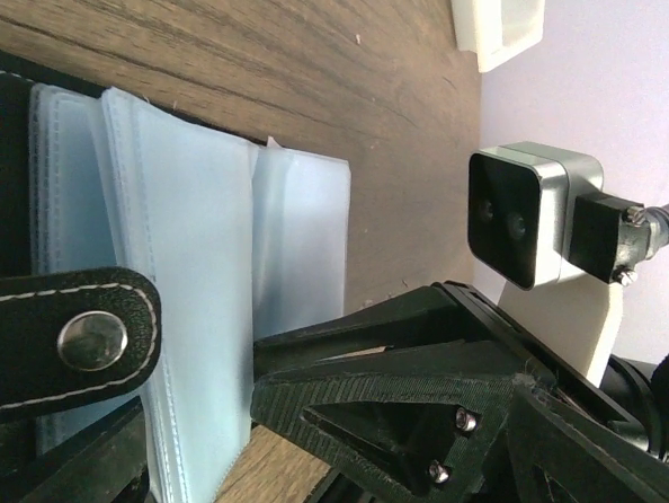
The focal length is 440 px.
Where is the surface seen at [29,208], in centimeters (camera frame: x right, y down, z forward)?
(-6.1, -0.9, 8.8)

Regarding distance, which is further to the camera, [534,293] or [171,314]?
[534,293]

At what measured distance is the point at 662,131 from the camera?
1.868 feet

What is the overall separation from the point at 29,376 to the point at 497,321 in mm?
144

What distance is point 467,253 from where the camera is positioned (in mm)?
585

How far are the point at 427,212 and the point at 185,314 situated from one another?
30.3 cm

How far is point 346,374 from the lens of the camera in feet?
0.424

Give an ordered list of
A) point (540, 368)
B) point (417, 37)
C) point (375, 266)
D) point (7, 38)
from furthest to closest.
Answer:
1. point (417, 37)
2. point (375, 266)
3. point (540, 368)
4. point (7, 38)

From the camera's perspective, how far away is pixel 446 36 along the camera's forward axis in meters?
0.409

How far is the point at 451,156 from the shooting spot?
17.90 inches

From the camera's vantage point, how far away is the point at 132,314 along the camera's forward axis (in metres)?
0.075

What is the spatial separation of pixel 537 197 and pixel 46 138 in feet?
0.411

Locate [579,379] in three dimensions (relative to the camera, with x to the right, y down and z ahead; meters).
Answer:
(0.078, 0.040, 0.137)

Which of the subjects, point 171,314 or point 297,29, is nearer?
point 171,314

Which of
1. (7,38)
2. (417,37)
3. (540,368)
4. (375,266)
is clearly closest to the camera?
(7,38)

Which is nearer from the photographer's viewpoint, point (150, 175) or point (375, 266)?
point (150, 175)

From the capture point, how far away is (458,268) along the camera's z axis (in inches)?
20.91

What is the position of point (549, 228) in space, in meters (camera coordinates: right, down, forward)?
(0.065, -0.007, 0.133)

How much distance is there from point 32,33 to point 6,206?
0.036 m

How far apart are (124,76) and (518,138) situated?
63.4 cm

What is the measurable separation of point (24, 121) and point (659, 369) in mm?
224

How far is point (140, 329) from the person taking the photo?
76 millimetres

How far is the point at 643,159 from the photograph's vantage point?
58.1 cm
